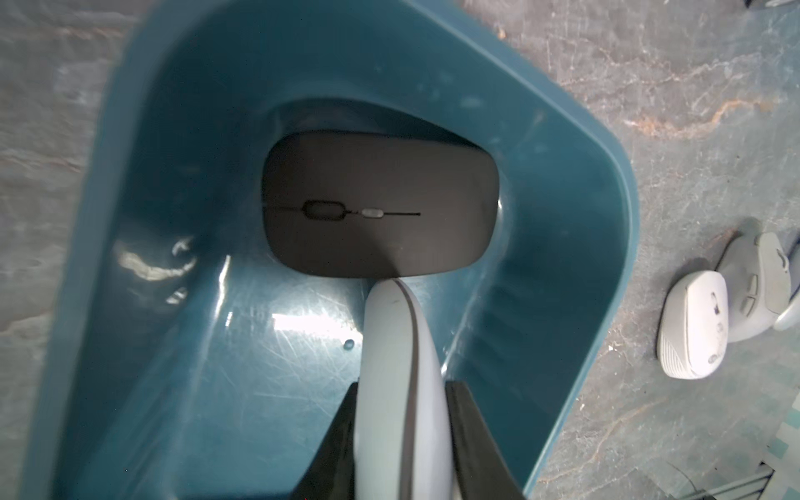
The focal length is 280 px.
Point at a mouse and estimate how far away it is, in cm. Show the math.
Location: (402, 390)
Endpoints: (357, 391), (445, 389)
Span in the image = √((445 - 357)² + (391 - 389)²) = 88 px
Actual span ≈ 2.3 cm
Distance from the camera = focal length · actual span / span in the image = 280 · 2.3 / 88 = 7.3 cm
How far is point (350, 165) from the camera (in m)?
0.109
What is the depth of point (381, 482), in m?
0.056
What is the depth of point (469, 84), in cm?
8.7
